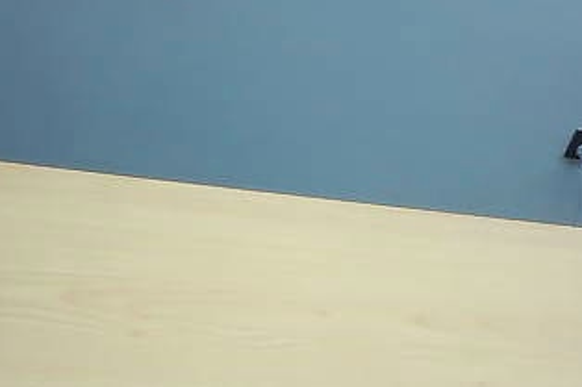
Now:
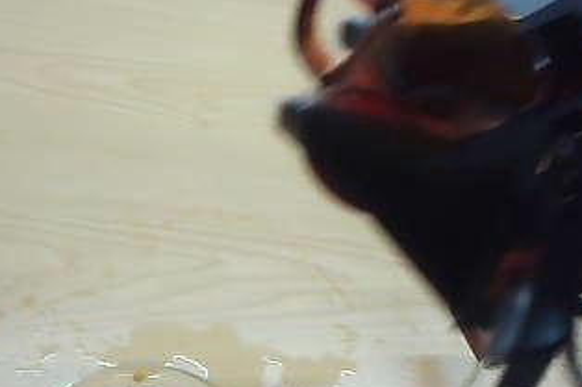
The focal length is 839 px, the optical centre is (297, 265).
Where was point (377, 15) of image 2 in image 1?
moved
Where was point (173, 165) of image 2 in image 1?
[103, 380]
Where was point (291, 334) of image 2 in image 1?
out of view
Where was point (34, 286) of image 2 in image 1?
out of view
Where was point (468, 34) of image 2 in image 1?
moved
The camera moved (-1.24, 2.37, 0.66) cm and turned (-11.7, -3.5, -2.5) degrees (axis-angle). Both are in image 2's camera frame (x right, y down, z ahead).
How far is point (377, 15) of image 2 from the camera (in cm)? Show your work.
Match in image 1: it moved, so can't triangulate
Estimated depth ≈ 25.6 cm
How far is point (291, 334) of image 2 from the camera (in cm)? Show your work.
Match in image 1: out of view, so can't triangulate
Estimated depth ≈ 52.2 cm
